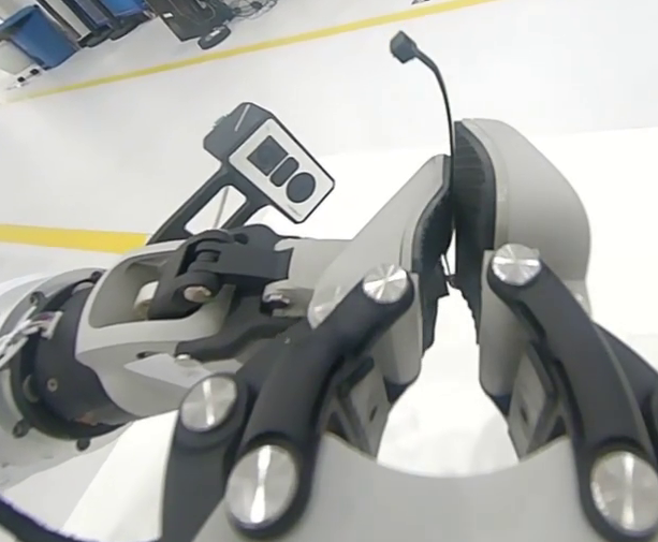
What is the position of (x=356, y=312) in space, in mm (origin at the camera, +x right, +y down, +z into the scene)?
(6, 6, 86)

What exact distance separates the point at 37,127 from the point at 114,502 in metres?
4.24

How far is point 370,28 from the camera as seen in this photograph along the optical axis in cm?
240.5

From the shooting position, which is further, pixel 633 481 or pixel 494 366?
pixel 494 366

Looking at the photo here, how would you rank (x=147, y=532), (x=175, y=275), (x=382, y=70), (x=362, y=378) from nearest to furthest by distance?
1. (x=362, y=378)
2. (x=175, y=275)
3. (x=147, y=532)
4. (x=382, y=70)

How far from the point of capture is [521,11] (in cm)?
180.5

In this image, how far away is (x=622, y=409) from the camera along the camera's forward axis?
0.213 feet

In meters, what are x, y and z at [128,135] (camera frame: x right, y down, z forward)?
(-1.160, -0.841, 3.110)

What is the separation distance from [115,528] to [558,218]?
0.48 m

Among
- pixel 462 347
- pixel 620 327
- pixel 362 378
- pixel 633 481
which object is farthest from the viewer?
pixel 462 347

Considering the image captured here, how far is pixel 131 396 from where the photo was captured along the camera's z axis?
0.22 meters

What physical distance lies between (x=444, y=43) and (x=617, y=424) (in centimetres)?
222.3

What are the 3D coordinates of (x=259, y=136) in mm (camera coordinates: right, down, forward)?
(-36, -73, 264)

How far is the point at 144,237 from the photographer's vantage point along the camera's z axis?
2263 mm

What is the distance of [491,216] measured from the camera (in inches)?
3.95

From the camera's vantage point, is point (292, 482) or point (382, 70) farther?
point (382, 70)

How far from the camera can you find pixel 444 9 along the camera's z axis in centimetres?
214.3

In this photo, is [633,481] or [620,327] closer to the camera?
[633,481]

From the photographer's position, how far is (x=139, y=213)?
2423mm

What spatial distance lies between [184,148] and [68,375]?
8.378 feet

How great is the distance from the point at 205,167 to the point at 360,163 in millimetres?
1921

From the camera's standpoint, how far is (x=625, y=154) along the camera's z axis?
1.278 ft

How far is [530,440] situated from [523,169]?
0.05 metres
